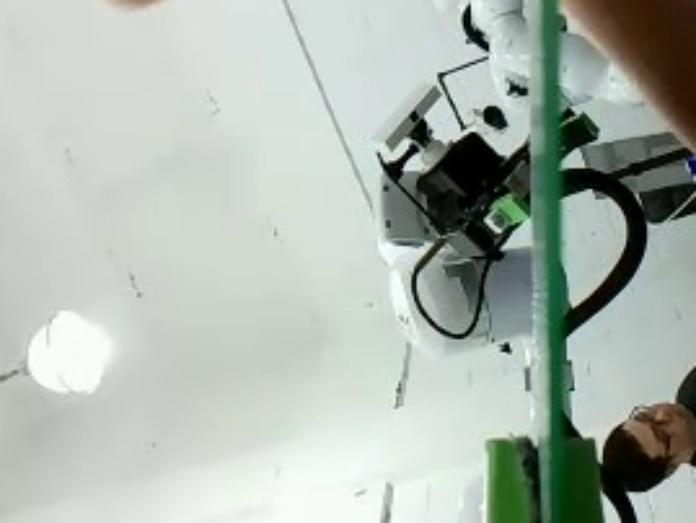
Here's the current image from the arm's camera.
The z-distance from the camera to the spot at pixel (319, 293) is 5.38 meters.
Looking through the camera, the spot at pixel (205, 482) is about 4.79 meters away.
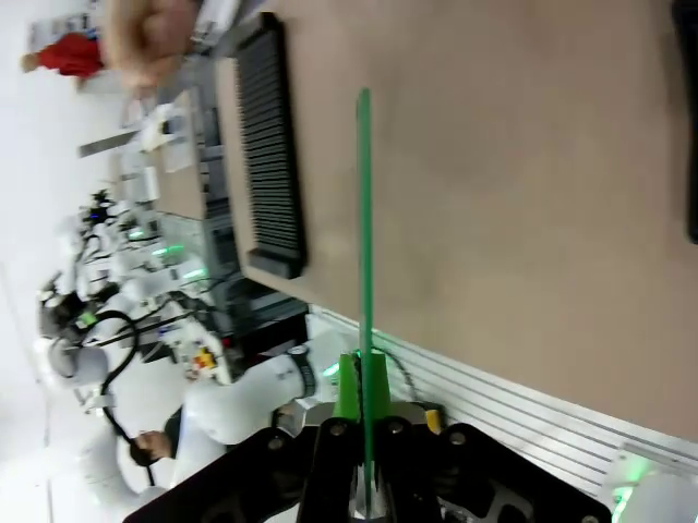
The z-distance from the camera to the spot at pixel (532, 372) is 0.40 meters.
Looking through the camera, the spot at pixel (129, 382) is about 3.89 meters away.
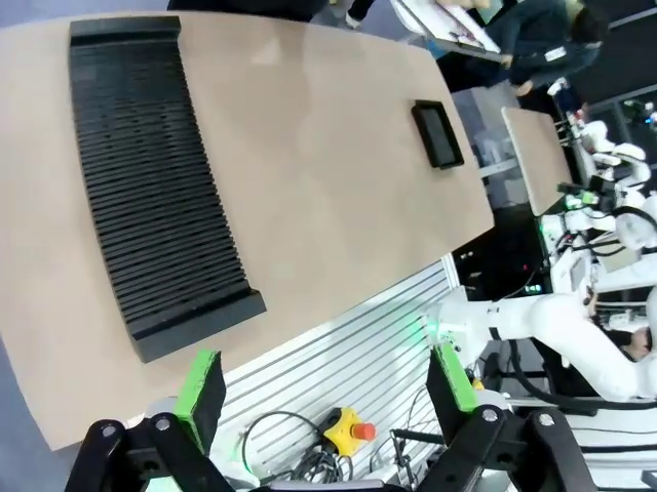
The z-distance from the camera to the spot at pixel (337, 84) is 0.73 meters.
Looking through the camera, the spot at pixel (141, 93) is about 0.45 meters away.
